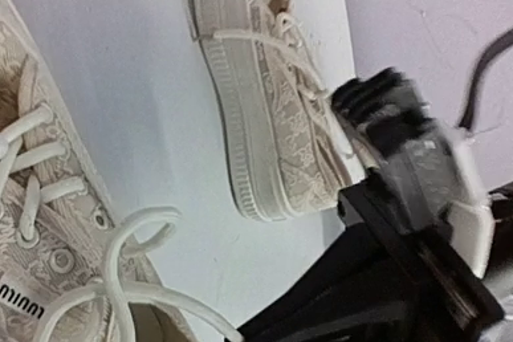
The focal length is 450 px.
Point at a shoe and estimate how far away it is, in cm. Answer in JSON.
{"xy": [290, 157], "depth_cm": 33.9}
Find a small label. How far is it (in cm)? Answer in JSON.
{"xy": [11, 294], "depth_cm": 14.9}
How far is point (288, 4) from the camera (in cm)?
34.7
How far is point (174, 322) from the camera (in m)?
0.20
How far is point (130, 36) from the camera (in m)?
0.27
